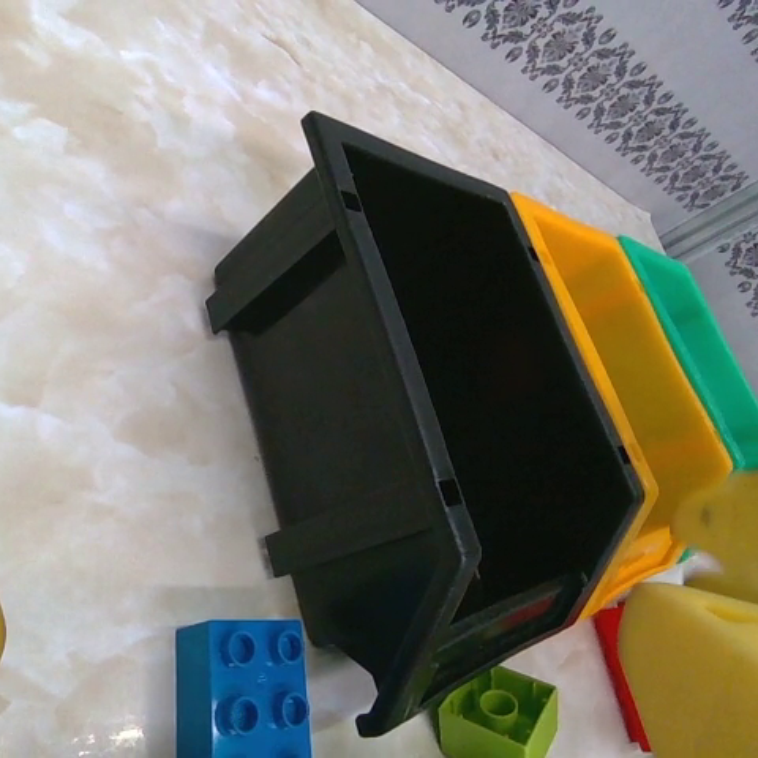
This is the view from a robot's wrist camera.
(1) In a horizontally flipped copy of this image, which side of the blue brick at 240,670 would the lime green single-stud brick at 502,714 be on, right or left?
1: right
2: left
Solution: 2
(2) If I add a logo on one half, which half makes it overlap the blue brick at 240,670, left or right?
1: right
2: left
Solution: 2
